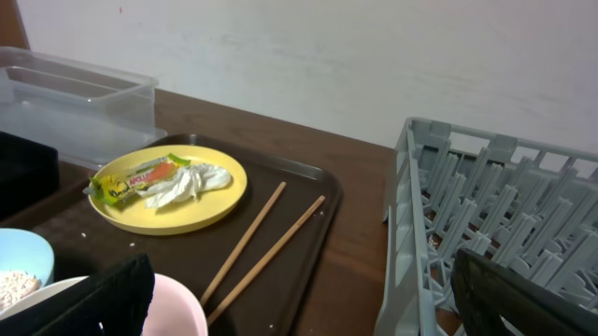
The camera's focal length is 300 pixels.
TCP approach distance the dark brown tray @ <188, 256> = 7 inches.
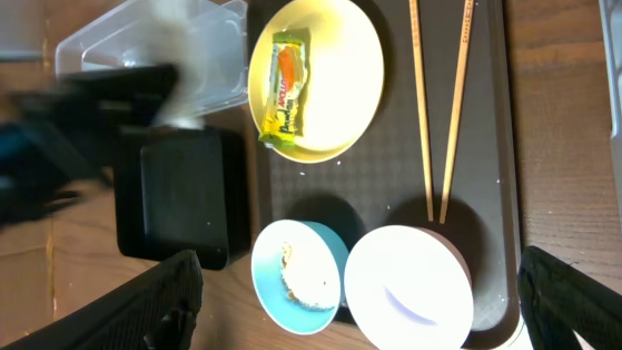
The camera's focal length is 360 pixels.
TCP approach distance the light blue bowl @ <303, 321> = 8 inches.
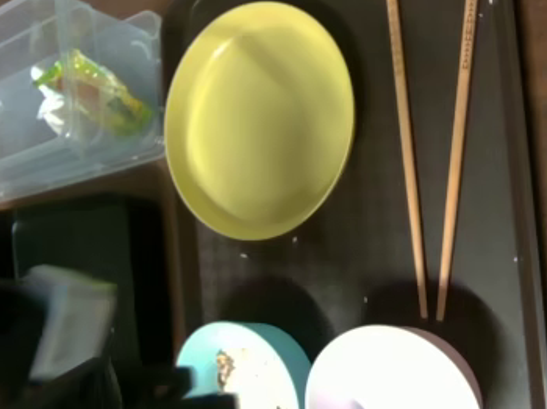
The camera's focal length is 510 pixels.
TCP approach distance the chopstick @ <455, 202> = 9 inches.
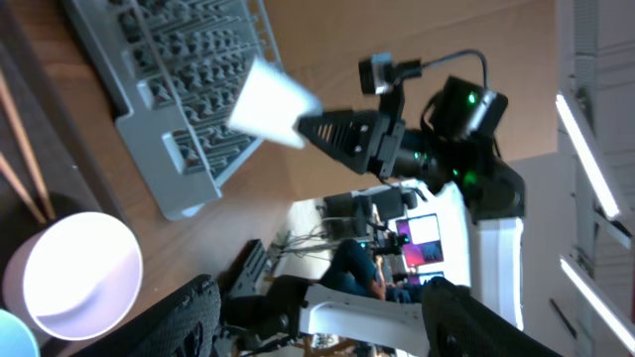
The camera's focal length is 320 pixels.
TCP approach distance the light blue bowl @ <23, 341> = 4 inches.
